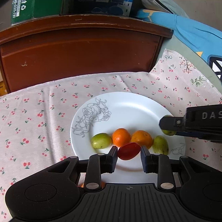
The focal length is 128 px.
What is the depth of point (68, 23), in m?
0.18
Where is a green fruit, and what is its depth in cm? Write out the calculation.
Position in the image: (101, 140)
Endpoints: (90, 143), (111, 138)
Size in the image = √((111 - 90)² + (143 - 138)²) = 22 px
Real size ≈ 3.2 cm
Depth = focal length · real size / size in the image = 128 · 3.2 / 22 = 18.6 cm
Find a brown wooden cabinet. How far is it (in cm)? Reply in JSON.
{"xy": [78, 54], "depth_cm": 26.0}
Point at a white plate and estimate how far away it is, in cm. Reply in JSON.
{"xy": [130, 109], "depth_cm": 26.7}
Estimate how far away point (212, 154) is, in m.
0.23
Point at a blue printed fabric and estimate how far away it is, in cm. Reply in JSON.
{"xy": [215, 48], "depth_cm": 22.1}
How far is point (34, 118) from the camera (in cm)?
19.8
